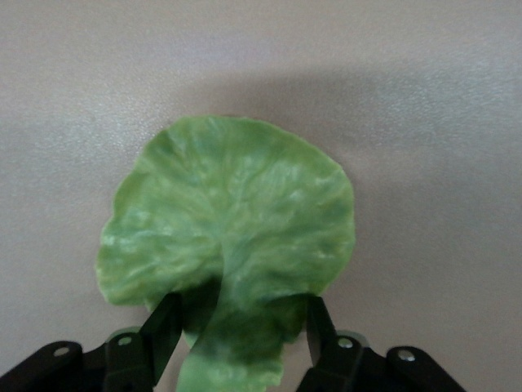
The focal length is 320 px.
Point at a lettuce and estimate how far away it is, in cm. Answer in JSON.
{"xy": [232, 220], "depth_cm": 13.4}
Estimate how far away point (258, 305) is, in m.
0.137
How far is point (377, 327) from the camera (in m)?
0.163
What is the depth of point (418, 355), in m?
0.103
